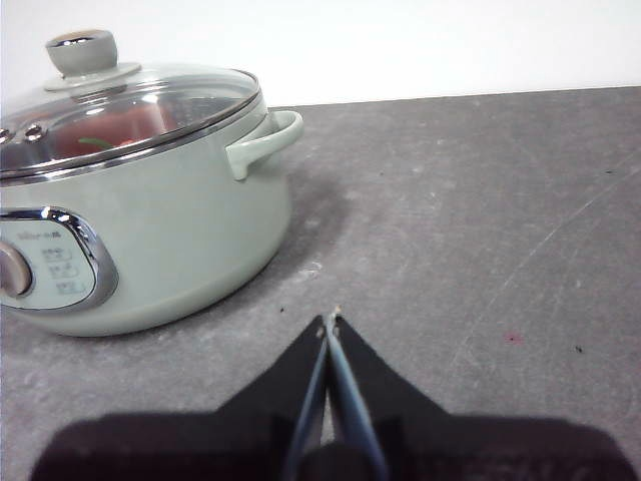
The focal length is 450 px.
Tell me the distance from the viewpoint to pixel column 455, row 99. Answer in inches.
approx. 28.0 inches
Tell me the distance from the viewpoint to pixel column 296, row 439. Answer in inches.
approx. 3.1 inches
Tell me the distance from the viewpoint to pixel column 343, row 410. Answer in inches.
approx. 3.9 inches
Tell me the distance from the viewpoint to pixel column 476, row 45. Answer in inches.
approx. 27.0 inches
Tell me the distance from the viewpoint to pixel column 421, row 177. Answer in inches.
approx. 19.5 inches
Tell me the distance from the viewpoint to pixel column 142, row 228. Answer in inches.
approx. 11.0 inches
